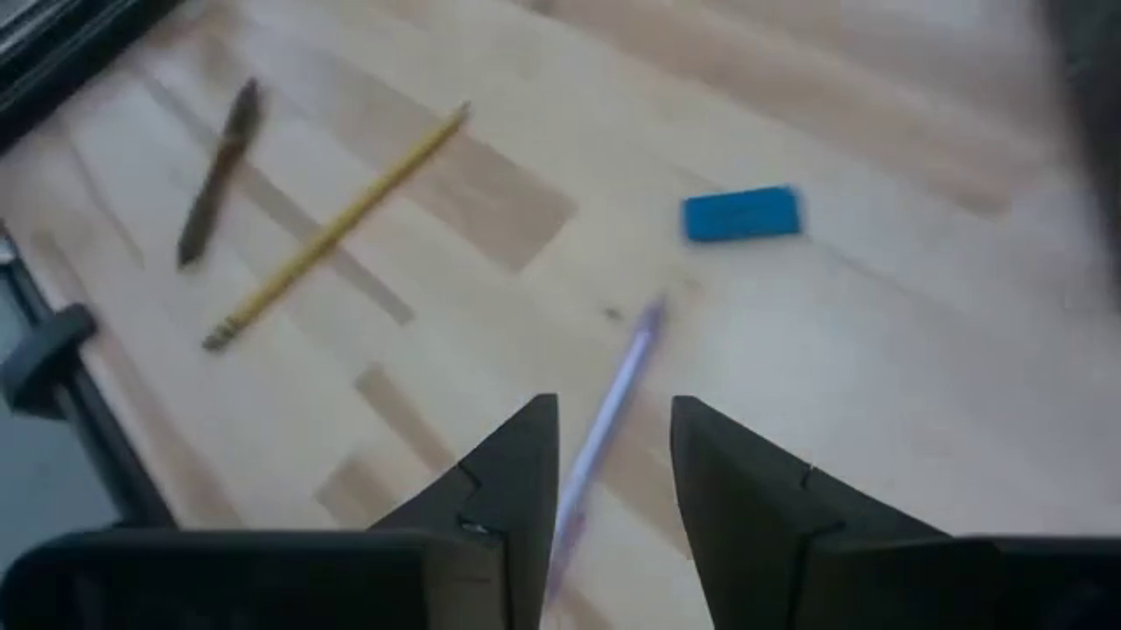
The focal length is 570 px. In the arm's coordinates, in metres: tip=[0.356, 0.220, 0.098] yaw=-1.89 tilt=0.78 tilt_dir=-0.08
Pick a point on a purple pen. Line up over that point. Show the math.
Purple pen: pixel (601, 422)
Where the gripper would land: (663, 484)
Offset right in the picture ~ -0.023 m
Offset up in the picture ~ 0.025 m
Picture right, in the arm's axes = (cos(yaw), sin(yaw)) = (cos(-1.89), sin(-1.89)) = (-0.314, -0.949)
Picture up, in the arm's axes = (-sin(yaw), cos(yaw)) = (0.949, -0.314)
Move = offset right * picture right + offset up * picture up = -0.023 * (-0.314, -0.949) + 0.025 * (0.949, -0.314) = (0.031, 0.014) m
New position = tip + move = (0.356, 0.220) + (0.031, 0.014) = (0.387, 0.234) m
Distance to move = sqrt(0.031**2 + 0.014**2) = 0.034 m
Lined up before the move (within 0.02 m)? 0.034 >= 0.02, so no
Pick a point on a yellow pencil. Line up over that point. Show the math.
Yellow pencil: pixel (344, 221)
Where the gripper would land: (663, 484)
Offset right in the picture ~ -0.160 m
Offset up in the picture ~ 0.141 m
Picture right, in the arm's axes = (cos(yaw), sin(yaw)) = (cos(-1.89), sin(-1.89)) = (-0.314, -0.949)
Picture up, in the arm's axes = (-sin(yaw), cos(yaw)) = (0.949, -0.314)
Move = offset right * picture right + offset up * picture up = -0.160 * (-0.314, -0.949) + 0.141 * (0.949, -0.314) = (0.184, 0.108) m
New position = tip + move = (0.356, 0.220) + (0.184, 0.108) = (0.540, 0.328) m
Distance to move = sqrt(0.184**2 + 0.108**2) = 0.213 m
Lined up before the move (within 0.02 m)? 0.213 >= 0.02, so no
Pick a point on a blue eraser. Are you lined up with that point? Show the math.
Blue eraser: pixel (754, 212)
Where the gripper would land: (663, 484)
Offset right in the picture ~ 0.046 m
Offset up in the picture ~ 0.111 m
Picture right, in the arm's axes = (cos(yaw), sin(yaw)) = (cos(-1.89), sin(-1.89)) = (-0.314, -0.949)
Picture up, in the arm's axes = (-sin(yaw), cos(yaw)) = (0.949, -0.314)
Move = offset right * picture right + offset up * picture up = 0.046 * (-0.314, -0.949) + 0.111 * (0.949, -0.314) = (0.091, -0.079) m
New position = tip + move = (0.356, 0.220) + (0.091, -0.079) = (0.447, 0.141) m
Distance to move = sqrt(0.091**2 + (-0.079)**2) = 0.121 m
Lined up (within 0.02 m)? 0.121 >= 0.02, so no
